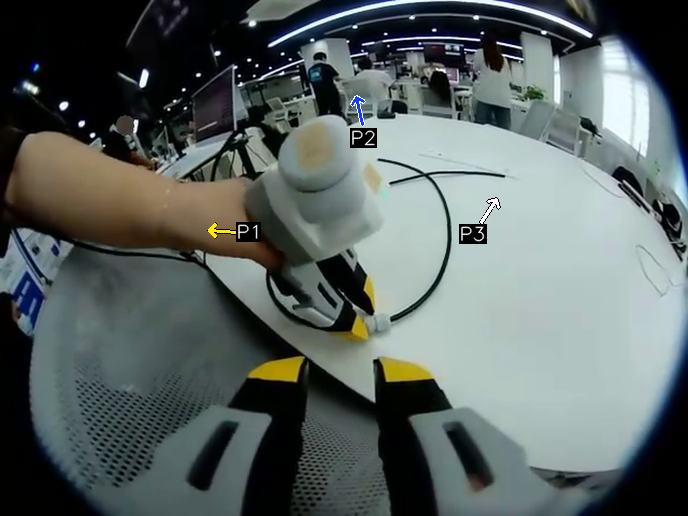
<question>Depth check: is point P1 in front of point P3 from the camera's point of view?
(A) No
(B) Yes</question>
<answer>B</answer>
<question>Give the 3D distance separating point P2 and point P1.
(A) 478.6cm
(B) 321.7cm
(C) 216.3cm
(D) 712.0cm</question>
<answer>B</answer>
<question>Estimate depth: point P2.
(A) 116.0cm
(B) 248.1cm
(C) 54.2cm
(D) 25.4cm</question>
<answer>B</answer>
